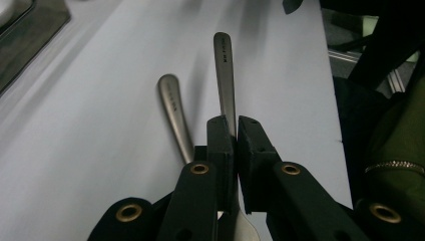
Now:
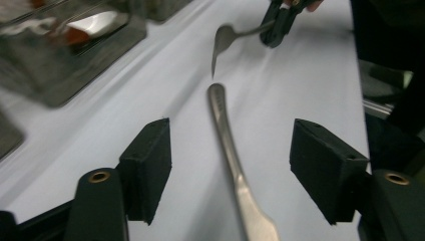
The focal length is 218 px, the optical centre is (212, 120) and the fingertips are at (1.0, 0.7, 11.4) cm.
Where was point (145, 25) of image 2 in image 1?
[65, 3]
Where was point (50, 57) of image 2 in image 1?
out of view
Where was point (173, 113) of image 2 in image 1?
[118, 122]
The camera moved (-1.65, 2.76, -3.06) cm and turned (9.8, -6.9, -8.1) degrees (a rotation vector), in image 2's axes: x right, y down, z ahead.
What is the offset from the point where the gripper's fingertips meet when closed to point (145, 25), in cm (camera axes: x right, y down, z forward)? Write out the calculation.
In image 1: (65, 3)
Lens distortion: small
With the camera's turn undone = (65, 3) rotated by (-9.8, 6.9, 8.1) degrees = (122, 38)
Disparity in x = 122 - 145 = -23 px
Pixels from centre = 122 - 212 = -90 px
Depth = (focal length * move right - pixels from centre * move ahead) / disparity = (218 * (-1.65) - (-90) * (-3.06)) / (-23) = (-359.7 - 275.4) / (-23) = -635.1 / (-23) = 27.6 cm
Right of the camera = (x - centre x) * depth / focal length = (145 - 212) * 27.6 / 218 = -8.5 cm
Down from the camera = (y - centre y) * depth / focal length = (25 - 120) * 27.6 / 218 = -12.0 cm
From the fingertips = (right, down, depth) - fingertips = (-8.5, -12.0, 27.6) - (1.0, 0.7, 11.4) = (-9.5, -12.7, 16.2) cm
Would the fingertips close on that exact spot? no
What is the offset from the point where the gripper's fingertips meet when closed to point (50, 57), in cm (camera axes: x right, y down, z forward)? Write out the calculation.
In image 1: out of view, so can't triangulate
Depth ≈ 16.4 cm
Right of the camera = (x - centre x) * depth / focal length = (50 - 212) * 16.4 / 218 = -12.2 cm
Down from the camera = (y - centre y) * depth / focal length = (57 - 120) * 16.4 / 218 = -4.7 cm
From the fingertips = (right, down, depth) - fingertips = (-12.2, -4.7, 16.4) - (1.0, 0.7, 11.4) = (-13.2, -5.4, 5.0) cm
Would the fingertips close on that exact spot? no
